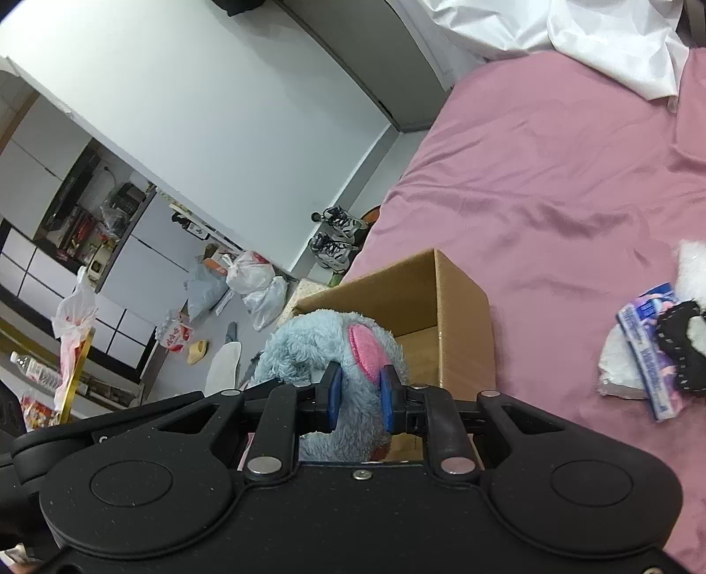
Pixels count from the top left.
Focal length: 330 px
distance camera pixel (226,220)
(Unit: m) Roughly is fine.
1.17 m
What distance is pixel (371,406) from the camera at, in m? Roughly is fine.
0.14 m
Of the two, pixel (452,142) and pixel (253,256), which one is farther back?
pixel (253,256)
